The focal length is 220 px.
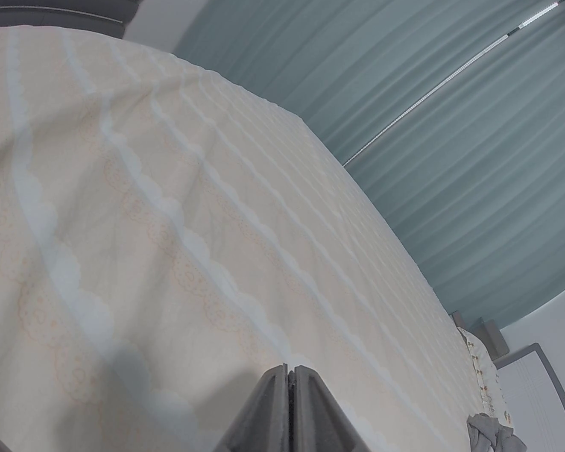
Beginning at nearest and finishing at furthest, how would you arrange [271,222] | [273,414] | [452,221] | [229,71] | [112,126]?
[273,414] < [112,126] < [271,222] < [452,221] < [229,71]

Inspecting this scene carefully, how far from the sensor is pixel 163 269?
0.111 m

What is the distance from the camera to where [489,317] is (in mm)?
1138

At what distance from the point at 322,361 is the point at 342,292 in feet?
0.333

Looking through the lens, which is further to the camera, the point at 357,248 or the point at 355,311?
the point at 357,248

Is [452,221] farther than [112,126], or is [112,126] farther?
[452,221]

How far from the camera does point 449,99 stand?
3.138 feet

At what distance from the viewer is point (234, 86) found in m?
0.527

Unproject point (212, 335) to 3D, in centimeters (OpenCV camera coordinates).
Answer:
(-3.8, 5.7, 10.6)

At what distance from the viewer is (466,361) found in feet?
2.219

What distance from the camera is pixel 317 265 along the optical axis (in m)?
0.234

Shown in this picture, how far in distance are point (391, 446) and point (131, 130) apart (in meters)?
0.360

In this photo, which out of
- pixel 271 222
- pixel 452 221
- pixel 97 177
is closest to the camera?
pixel 97 177

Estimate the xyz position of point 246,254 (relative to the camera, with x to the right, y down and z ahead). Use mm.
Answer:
(-28, 21, 167)

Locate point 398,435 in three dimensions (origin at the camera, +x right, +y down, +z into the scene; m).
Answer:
(0.116, 0.203, 0.143)

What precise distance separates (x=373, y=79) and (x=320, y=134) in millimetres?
446

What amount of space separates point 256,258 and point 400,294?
0.389 meters

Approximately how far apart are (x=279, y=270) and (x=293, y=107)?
4.438ft

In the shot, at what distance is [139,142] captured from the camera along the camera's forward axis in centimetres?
15.7

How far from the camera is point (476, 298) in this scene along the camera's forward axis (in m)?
1.152

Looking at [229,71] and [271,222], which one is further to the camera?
[229,71]

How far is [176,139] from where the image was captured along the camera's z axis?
0.640ft

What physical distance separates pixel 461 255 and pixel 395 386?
1.371 m
